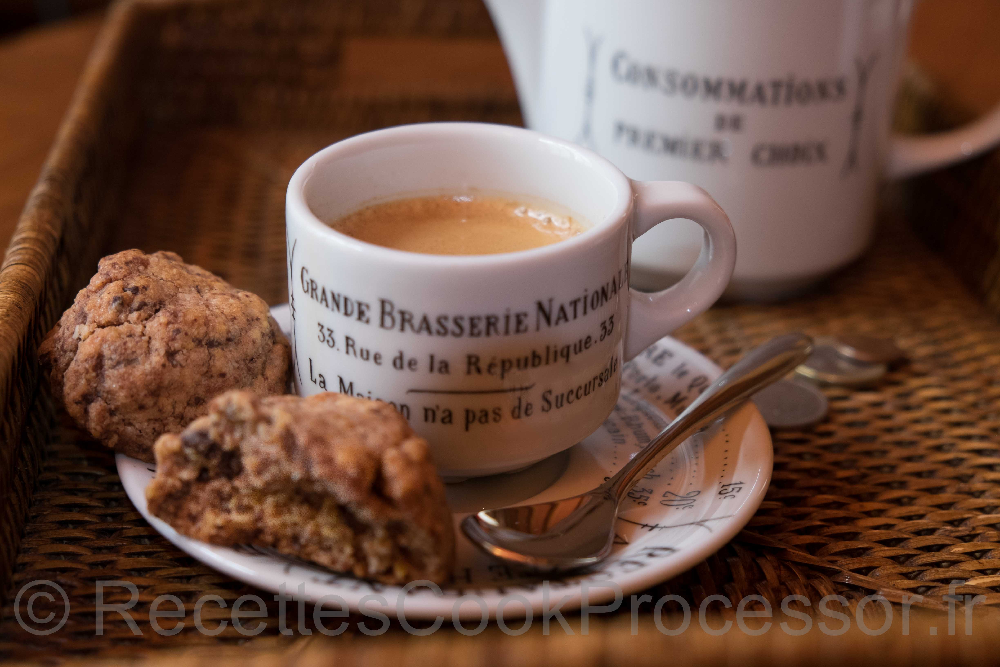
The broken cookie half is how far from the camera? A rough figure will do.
It's about 8 in away.

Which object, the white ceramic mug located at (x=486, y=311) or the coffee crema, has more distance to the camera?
That would be the coffee crema.

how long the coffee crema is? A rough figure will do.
My estimate is 2 in.

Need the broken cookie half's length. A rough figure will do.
around 2 in

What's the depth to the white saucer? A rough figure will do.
About 10 in.

